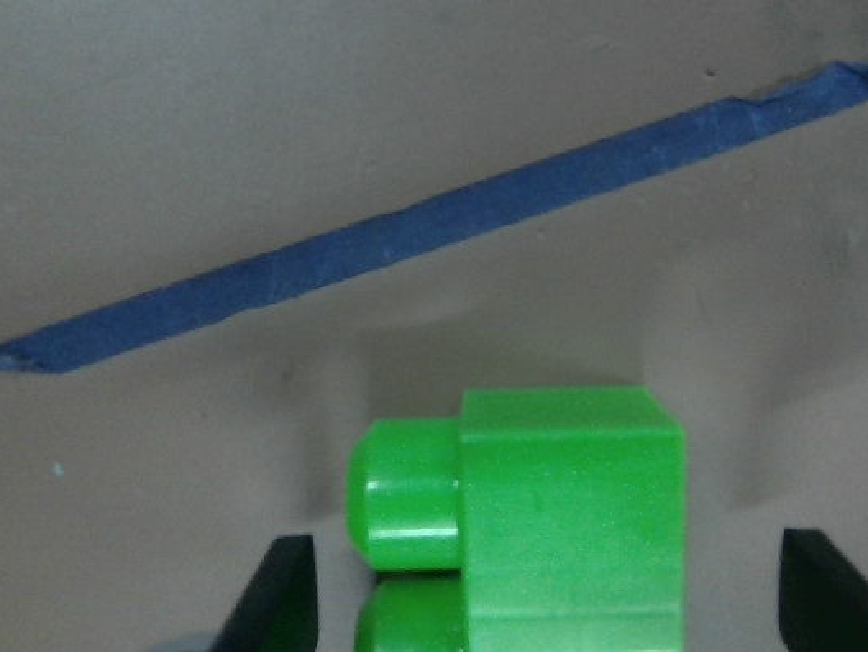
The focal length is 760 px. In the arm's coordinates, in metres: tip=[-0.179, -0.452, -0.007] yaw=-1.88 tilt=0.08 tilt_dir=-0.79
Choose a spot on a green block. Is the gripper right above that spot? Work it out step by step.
Green block: pixel (543, 496)
Where the gripper would land: (543, 550)
Error right in the picture ≈ -0.003 m
Error up in the picture ≈ 0.023 m
Picture right, in the arm's axes = (cos(yaw), sin(yaw)) = (cos(-1.88), sin(-1.88)) = (-0.304, -0.953)
Picture up, in the arm's axes = (-sin(yaw), cos(yaw)) = (0.953, -0.304)
Move = error right × picture right + error up × picture up = -0.003 × (-0.304, -0.953) + 0.023 × (0.953, -0.304) = (0.023, -0.004) m
Goal = tip + move = (-0.179, -0.452) + (0.023, -0.004) = (-0.156, -0.456) m
Length of the move = √(0.023² + (-0.004)²) = 0.023 m
Lined up (within 0.02 m)? 0.023 ≥ 0.02, so no
